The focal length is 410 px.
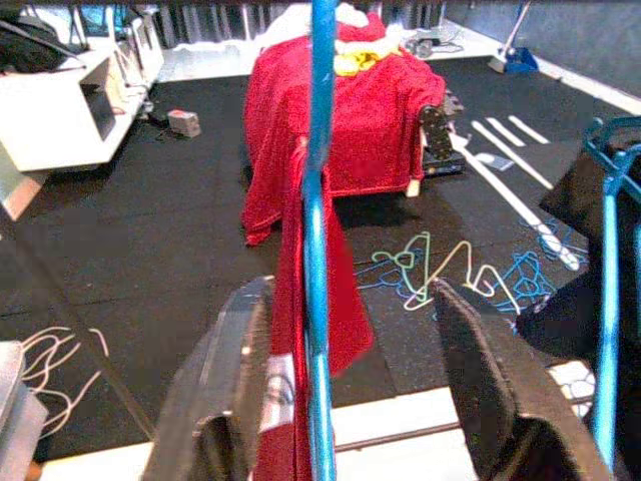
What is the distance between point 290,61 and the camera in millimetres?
1427

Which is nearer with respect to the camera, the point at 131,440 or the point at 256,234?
the point at 131,440

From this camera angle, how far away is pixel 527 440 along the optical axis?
0.07 meters

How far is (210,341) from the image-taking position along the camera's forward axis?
0.08 meters

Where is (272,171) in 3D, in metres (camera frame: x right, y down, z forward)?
(-0.148, -0.197, 1.306)

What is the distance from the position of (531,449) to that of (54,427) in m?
1.15

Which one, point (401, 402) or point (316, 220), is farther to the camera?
point (401, 402)

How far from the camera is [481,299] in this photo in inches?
3.89

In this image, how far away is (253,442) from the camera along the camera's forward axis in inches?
3.07

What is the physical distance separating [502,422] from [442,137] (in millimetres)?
1202

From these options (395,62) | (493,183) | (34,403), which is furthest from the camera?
(493,183)

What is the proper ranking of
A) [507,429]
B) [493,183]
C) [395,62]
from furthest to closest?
[493,183]
[395,62]
[507,429]

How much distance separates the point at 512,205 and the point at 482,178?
0.673 ft

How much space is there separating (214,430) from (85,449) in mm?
1057

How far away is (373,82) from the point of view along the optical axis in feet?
4.17

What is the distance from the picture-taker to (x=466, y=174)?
5.695 ft

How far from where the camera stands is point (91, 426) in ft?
3.06

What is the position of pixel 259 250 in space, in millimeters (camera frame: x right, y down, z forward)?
(-203, 55, 1401)

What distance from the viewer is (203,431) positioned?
6.6 centimetres

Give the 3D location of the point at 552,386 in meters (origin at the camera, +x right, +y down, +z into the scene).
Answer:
(0.041, 0.027, 0.072)

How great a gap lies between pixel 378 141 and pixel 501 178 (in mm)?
743

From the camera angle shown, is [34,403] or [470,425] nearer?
[470,425]

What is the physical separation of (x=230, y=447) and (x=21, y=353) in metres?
0.86
